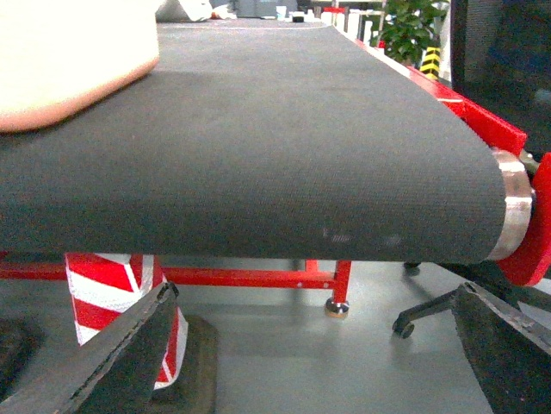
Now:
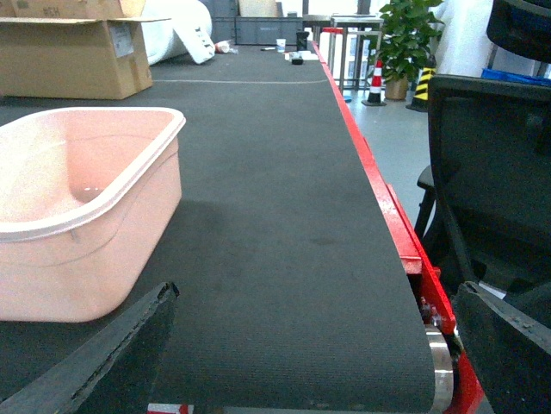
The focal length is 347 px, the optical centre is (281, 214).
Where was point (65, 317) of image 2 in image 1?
out of view
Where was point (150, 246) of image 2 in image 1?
[108, 73]
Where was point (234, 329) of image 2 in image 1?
[214, 140]
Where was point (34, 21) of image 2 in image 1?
out of view
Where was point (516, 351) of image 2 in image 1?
on the gripper
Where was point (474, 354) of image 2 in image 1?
on the gripper
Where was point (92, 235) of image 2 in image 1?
out of view
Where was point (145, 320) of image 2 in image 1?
on the gripper
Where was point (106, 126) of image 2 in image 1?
out of view
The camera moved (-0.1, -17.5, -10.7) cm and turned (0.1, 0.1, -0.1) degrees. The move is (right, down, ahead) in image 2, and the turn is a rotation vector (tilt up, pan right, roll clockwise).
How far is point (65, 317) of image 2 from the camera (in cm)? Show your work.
Same point in image 1: out of view, so can't triangulate
Depth ≈ 33.6 cm
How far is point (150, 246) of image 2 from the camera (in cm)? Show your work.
Same point in image 1: (108, 73)
Lens distortion: small
With the camera's turn undone = (108, 73) rotated by (-0.1, -0.1, 0.1) degrees = (108, 73)
Shift in y = 73 - 246 = -173 px
Pixels from centre = 73 - 214 = -141 px
Depth = (focal length · move down - pixels from centre · move ahead) / shift = (347 · (-17.5) - (-141) · (-10.7)) / (-173) = (-6072.5 - 1508.7) / (-173) = -7581.2 / (-173) = 43.8 cm
